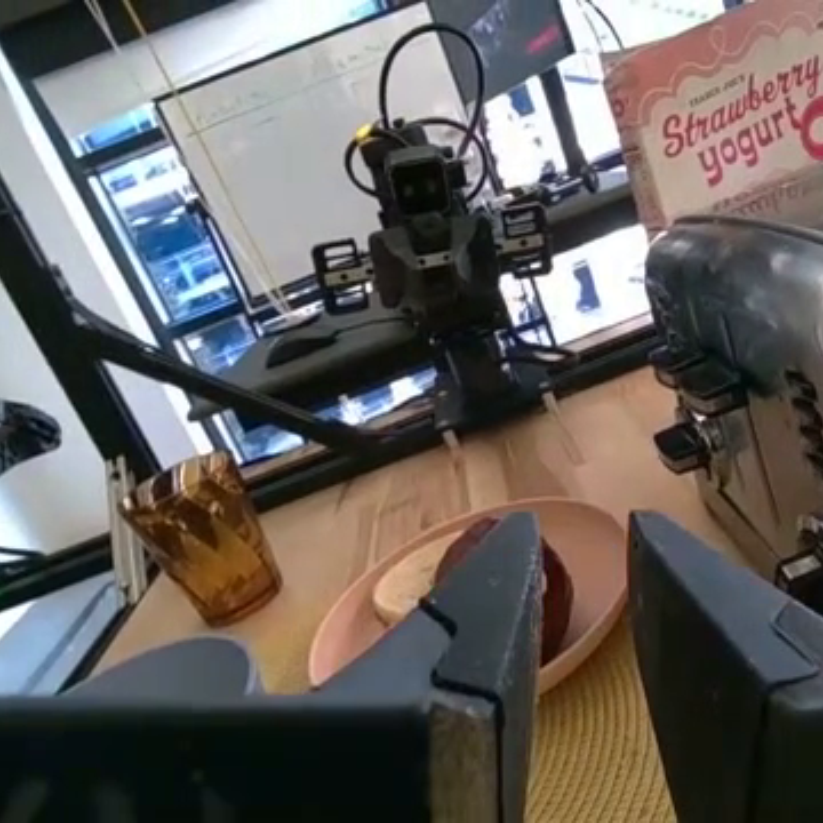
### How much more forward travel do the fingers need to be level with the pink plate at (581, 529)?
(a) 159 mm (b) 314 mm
b

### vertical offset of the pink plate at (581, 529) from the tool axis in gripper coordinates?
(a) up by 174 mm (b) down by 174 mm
b

